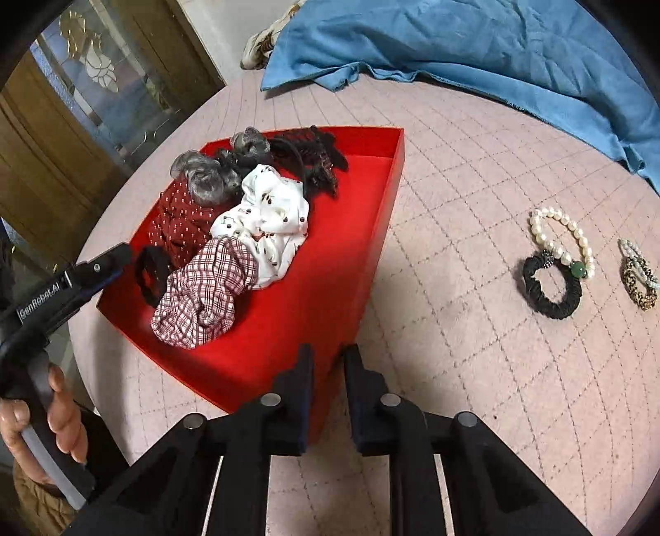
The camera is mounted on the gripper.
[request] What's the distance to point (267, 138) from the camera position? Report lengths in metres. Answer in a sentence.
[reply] The range from the camera to point (267, 138) is 0.202 m.
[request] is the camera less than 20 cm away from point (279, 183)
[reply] Yes
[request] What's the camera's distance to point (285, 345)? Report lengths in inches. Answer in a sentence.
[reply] The distance from the camera to point (285, 345) is 5.9 in.
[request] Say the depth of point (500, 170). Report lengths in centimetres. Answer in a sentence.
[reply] Point (500, 170) lies at roughly 17.6 cm from the camera.
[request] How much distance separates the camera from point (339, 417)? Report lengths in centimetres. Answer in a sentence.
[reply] The camera sees point (339, 417) at a depth of 12.5 cm.
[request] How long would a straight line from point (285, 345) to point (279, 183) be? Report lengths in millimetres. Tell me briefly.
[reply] Straight-line distance, point (285, 345) to point (279, 183): 106 mm.
